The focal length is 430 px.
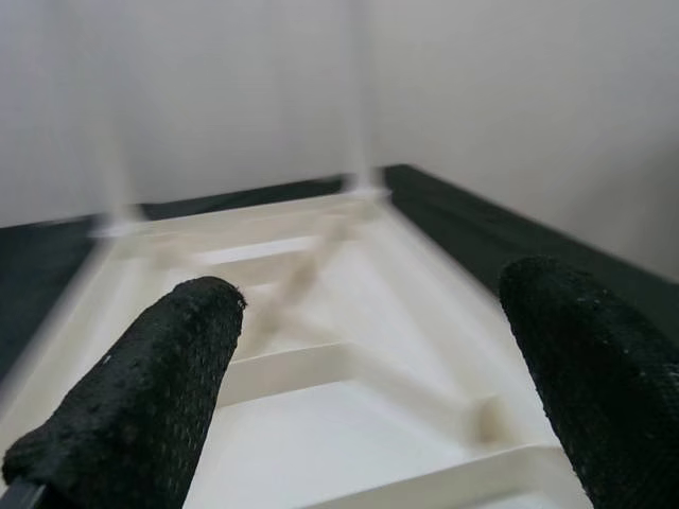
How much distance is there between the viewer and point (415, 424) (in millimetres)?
236

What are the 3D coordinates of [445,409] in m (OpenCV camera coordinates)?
(0.058, 0.085, 0.236)

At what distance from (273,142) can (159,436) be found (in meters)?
0.755

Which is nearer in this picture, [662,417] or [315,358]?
[662,417]

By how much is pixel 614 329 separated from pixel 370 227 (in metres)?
0.437

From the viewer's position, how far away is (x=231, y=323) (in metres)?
0.096

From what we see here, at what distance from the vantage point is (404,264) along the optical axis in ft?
1.349

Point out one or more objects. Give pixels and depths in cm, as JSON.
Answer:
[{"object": "ribs", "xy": [309, 319], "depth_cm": 33.3}]

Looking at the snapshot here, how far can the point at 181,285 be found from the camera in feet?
0.298

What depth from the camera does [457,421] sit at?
22.7 cm

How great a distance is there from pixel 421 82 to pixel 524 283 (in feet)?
2.656

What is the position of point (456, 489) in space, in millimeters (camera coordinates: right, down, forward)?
(51, 102, 186)

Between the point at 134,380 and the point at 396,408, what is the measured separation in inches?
8.32

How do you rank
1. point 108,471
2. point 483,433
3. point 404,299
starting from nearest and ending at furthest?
point 108,471, point 483,433, point 404,299

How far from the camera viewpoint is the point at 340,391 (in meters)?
0.271

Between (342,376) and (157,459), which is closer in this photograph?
(157,459)

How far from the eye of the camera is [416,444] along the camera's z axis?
224 millimetres

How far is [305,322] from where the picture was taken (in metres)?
0.329
